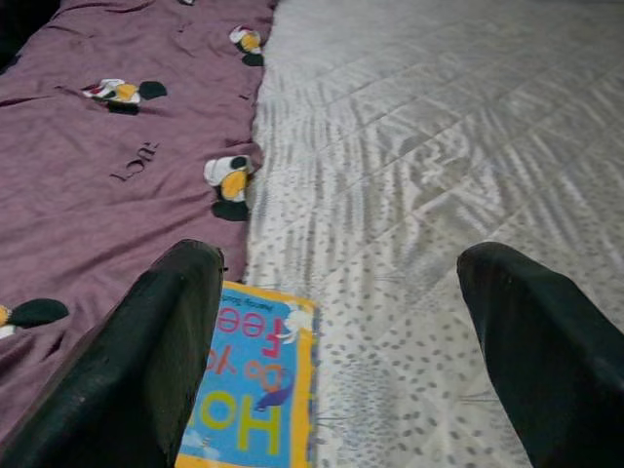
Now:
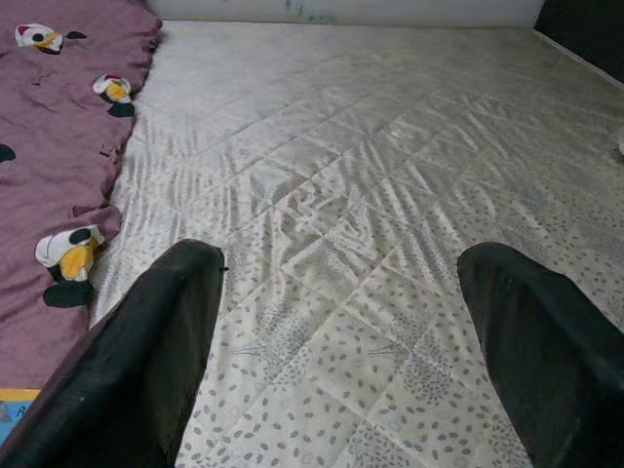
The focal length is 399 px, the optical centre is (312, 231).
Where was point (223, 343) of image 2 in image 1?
[365, 269]
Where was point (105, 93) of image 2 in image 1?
[240, 43]
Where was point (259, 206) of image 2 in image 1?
[388, 156]
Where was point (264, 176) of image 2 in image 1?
[390, 131]
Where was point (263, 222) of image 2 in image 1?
[393, 171]
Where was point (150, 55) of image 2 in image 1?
[272, 11]
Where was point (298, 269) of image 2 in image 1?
[430, 216]
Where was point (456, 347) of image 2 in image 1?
hidden
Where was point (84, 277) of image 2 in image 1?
[241, 198]
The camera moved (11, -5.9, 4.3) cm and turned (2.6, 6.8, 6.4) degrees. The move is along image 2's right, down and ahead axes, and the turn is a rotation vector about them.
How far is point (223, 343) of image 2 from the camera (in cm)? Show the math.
Same point in image 1: (365, 269)
Lens distortion: small
Without the rotation = (365, 269) rotated by (-2.6, -6.8, -6.4) degrees = (322, 283)
Shift in x = 322 - 223 = 99 px
Pixels from centre = 322 - 312 = 10 px
Depth = (focal length * move right - pixels from centre * move ahead) / shift = (399 * 11 - 10 * 4.3) / 99 = (4389 - 43) / 99 = 4346 / 99 = 43.9 cm
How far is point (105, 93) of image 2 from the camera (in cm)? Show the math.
Same point in image 1: (240, 43)
Lens distortion: small
Without the rotation = (240, 43) rotated by (-2.6, -6.8, -6.4) degrees = (172, 71)
Shift in x = 172 - 105 = 67 px
Pixels from centre = 172 - 312 = -140 px
Depth = (focal length * move right - pixels from centre * move ahead) / shift = (399 * 11 - (-140) * 4.3) / 67 = (4389 - (-602)) / 67 = 4991 / 67 = 74.5 cm
